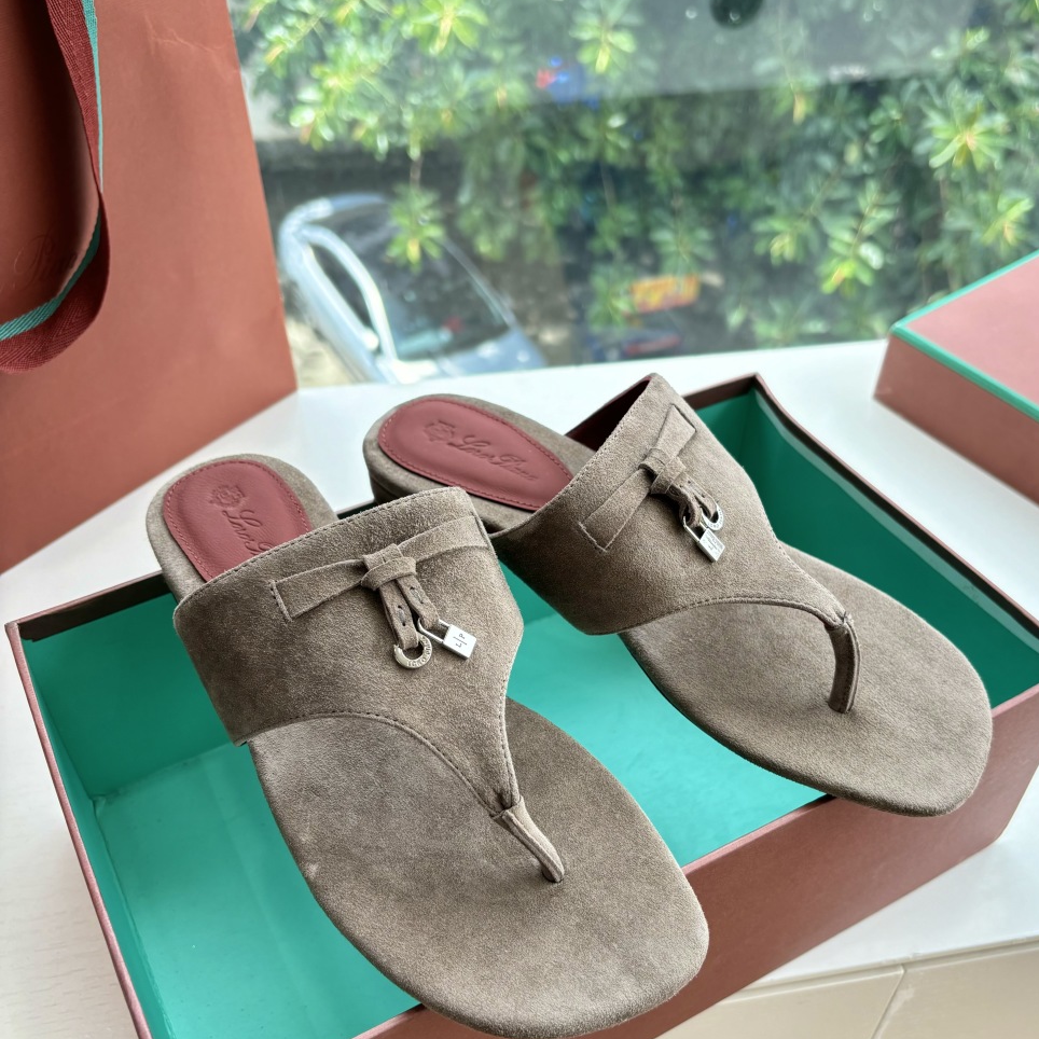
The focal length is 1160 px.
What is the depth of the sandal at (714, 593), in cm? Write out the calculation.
Edges: (422, 395), (975, 790)
True span ~ 23.4 cm
Apparent span = sqrt((975 - 422)**2 + (790 - 395)**2) = 680 px
Depth = focal length * true span / apparent span = 1160 * 23.4 / 680 = 39.9 cm
